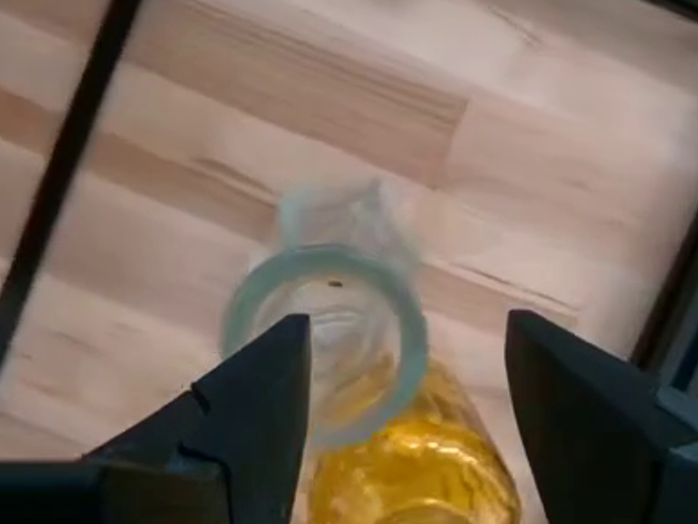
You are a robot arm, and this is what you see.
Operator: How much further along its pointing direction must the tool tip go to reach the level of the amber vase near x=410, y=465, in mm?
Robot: roughly 32 millimeters
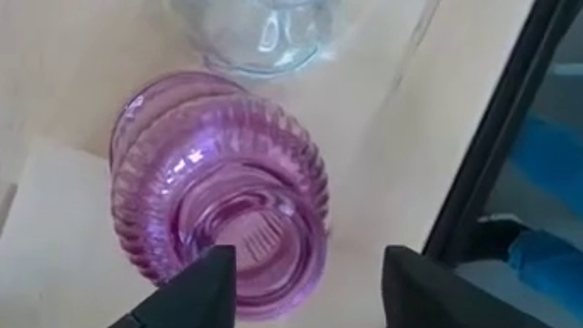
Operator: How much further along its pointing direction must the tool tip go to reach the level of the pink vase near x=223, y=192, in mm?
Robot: roughly 25 millimeters
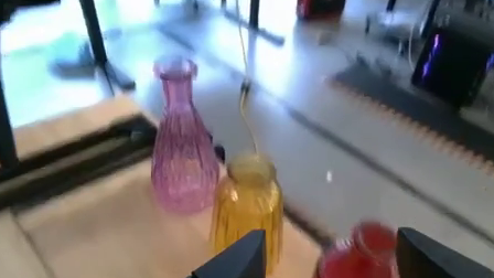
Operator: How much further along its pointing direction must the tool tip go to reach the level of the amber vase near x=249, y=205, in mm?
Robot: roughly 148 millimeters
